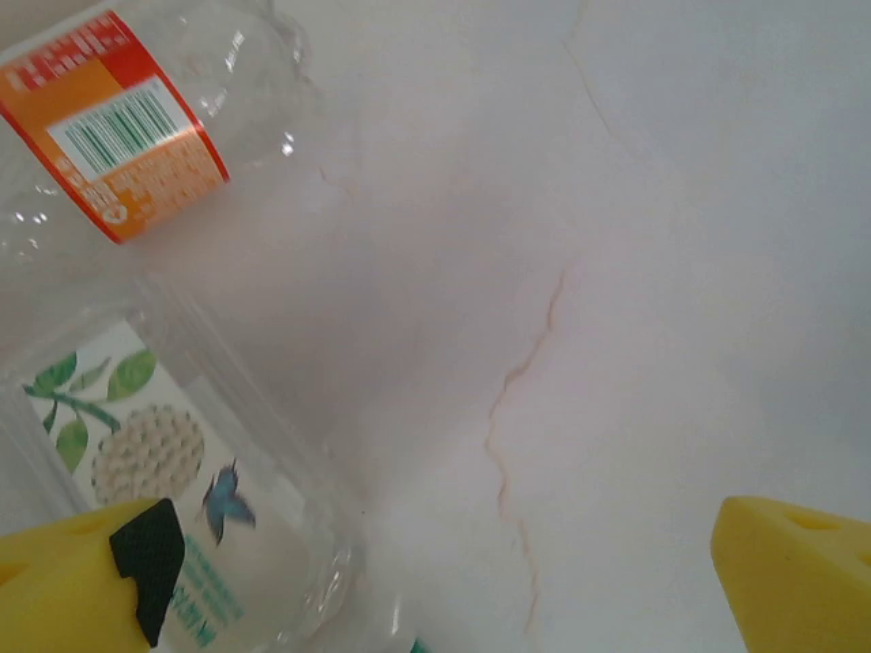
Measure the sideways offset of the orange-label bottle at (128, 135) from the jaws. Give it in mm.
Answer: left by 88 mm
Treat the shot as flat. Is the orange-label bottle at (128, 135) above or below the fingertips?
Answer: above
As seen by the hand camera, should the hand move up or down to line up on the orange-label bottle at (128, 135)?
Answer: up
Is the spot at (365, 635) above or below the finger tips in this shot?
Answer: below
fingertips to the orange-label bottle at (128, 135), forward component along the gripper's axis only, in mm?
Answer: around 87 mm
